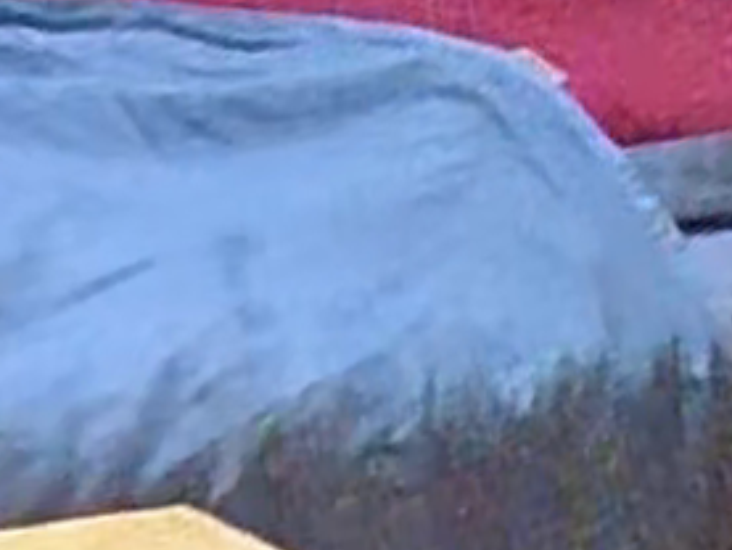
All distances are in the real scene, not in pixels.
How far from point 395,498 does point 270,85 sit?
287 mm

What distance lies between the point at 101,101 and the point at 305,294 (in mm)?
250

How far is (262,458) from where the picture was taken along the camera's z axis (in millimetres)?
692

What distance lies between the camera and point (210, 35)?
100.4 centimetres

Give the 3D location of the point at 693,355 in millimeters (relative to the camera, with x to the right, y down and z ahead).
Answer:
(142, 35, 840)

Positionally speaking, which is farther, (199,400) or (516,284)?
(516,284)

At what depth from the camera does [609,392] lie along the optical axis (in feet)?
2.598

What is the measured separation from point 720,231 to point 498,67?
137 millimetres

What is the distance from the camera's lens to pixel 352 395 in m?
0.732

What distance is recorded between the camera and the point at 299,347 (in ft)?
2.433

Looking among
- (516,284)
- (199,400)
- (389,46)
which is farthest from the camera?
(389,46)

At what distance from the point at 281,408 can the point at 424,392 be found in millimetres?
76

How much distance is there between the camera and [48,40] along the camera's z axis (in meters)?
1.098

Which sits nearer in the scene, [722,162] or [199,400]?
[199,400]

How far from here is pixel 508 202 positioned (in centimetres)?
87.5

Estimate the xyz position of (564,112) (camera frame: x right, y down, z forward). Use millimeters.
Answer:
(92, -76, 906)

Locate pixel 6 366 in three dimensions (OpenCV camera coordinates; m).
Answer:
(-0.116, 0.029, 0.654)

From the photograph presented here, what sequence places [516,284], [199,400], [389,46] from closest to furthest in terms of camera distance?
[199,400] → [516,284] → [389,46]

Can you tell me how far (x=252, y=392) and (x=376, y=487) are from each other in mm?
66

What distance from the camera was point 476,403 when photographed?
76.1 cm

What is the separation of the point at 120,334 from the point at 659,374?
0.254m

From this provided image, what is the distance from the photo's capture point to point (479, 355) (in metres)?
0.777

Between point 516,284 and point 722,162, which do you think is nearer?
point 516,284
